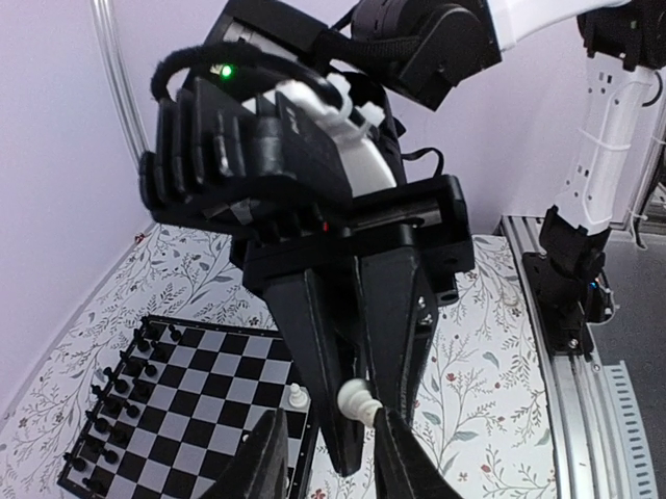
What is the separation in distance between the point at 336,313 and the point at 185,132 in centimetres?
9.5

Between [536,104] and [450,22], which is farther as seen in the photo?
[536,104]

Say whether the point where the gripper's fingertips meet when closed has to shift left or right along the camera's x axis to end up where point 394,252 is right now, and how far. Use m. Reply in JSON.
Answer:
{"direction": "right", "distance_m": 0.022}

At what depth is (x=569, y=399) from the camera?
320 millimetres

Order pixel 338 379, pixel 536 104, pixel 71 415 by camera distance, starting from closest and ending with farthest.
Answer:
pixel 338 379 < pixel 71 415 < pixel 536 104

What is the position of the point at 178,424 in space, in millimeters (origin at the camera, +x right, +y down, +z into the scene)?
(-167, 198, 333)

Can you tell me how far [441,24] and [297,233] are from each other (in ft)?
0.387

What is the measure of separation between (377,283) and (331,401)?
0.150ft

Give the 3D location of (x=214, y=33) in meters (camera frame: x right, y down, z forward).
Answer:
(-0.053, -0.096, 0.137)

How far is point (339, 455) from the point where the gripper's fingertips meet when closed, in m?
0.033

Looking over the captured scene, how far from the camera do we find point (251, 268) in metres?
0.141

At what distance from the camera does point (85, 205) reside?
21.62 inches

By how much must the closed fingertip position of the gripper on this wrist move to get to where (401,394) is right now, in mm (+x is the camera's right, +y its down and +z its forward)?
(24, 0, 20)

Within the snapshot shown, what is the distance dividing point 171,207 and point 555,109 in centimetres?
63.2

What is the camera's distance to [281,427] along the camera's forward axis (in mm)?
89

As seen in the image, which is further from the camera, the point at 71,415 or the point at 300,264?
the point at 71,415

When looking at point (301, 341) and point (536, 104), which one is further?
point (536, 104)

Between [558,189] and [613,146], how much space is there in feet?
1.113

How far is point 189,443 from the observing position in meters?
0.315

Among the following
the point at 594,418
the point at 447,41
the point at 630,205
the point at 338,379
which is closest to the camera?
the point at 338,379

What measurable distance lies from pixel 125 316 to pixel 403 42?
54.2 cm

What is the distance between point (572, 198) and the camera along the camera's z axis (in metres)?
0.332

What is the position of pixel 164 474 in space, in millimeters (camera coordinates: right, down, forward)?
(-170, 236, 285)

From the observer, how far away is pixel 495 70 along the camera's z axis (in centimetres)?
47.5

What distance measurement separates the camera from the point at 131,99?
60.7 cm

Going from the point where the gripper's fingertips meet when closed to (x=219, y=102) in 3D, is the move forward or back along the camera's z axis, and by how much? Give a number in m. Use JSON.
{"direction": "back", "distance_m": 0.032}

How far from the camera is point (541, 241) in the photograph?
1.304ft
